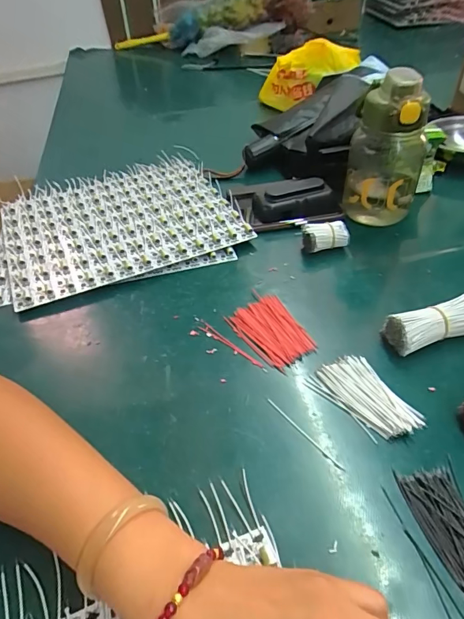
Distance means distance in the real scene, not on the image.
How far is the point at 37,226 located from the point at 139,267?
177 mm

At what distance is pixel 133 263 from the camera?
1.597 feet

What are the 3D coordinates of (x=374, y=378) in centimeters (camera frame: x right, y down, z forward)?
(12.7, 6.1, 36.8)

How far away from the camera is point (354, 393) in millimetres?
357

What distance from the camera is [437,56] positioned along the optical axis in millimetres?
1057

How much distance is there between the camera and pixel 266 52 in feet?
3.37

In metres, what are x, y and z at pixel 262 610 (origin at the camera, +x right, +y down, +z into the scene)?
(0.015, 0.146, 0.201)

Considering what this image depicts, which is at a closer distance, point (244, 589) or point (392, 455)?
point (244, 589)

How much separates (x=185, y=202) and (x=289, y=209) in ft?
0.47

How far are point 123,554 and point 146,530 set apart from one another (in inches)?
0.66

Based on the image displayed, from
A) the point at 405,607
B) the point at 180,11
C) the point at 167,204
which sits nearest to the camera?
the point at 405,607

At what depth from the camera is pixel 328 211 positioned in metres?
0.55

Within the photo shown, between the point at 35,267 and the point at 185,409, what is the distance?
0.880 ft

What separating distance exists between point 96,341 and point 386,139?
0.38 m

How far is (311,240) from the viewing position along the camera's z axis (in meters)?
0.48

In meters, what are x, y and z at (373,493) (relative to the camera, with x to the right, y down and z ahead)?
(0.104, 0.135, 0.303)

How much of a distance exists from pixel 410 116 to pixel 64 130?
3.863 ft

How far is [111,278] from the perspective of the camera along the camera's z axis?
47.4 cm

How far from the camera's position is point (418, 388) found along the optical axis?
0.36 meters

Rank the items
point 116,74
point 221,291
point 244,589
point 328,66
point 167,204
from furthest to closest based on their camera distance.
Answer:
point 116,74
point 328,66
point 167,204
point 221,291
point 244,589

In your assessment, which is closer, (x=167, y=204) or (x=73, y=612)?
(x=73, y=612)

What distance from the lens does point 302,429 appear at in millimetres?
342

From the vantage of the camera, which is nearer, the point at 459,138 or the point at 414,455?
the point at 414,455
